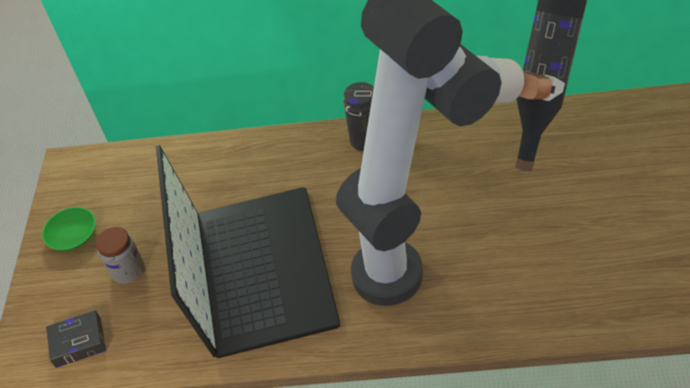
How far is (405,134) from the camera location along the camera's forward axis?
124.0 centimetres

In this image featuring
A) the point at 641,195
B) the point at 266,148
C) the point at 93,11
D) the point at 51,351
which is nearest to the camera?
the point at 51,351

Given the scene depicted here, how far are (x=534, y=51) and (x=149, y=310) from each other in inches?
31.43

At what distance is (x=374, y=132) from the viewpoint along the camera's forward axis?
1251 mm

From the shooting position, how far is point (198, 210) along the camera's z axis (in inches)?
65.98

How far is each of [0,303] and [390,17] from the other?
5.810ft

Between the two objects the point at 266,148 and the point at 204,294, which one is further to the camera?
the point at 266,148

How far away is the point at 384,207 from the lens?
1.318 m

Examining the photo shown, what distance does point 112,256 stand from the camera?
1.517 metres

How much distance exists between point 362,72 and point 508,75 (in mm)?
833

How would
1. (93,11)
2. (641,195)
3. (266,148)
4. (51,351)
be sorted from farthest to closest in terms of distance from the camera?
1. (93,11)
2. (266,148)
3. (641,195)
4. (51,351)

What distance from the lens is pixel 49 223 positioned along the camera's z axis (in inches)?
65.71

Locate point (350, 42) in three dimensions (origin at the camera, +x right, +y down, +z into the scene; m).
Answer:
(0.013, -0.353, 2.024)

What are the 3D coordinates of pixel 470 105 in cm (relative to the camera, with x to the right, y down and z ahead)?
(17.8, -12.5, 122.8)

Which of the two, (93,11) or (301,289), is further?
(93,11)

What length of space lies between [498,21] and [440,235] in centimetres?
65.4

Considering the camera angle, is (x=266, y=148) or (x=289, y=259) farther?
(x=266, y=148)

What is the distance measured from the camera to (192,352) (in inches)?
57.99

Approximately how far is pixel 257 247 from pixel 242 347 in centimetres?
20.7

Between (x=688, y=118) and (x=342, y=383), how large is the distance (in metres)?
1.038

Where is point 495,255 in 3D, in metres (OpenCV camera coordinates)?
(0.265, 0.108, 1.528)

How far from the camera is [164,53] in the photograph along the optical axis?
2.034 meters

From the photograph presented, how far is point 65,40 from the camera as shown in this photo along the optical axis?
1996mm
